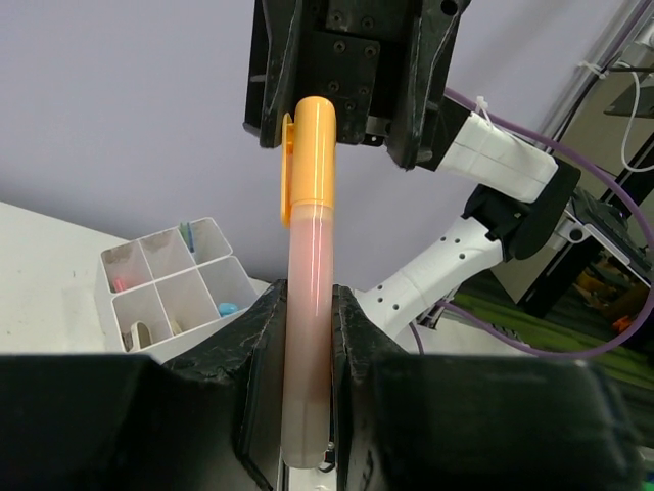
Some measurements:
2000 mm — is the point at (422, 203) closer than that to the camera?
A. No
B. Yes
B. Yes

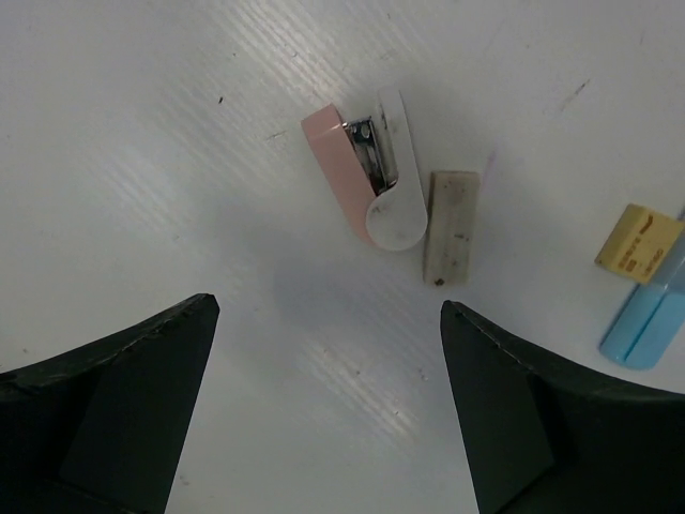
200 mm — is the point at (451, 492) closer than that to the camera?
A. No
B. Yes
A. No

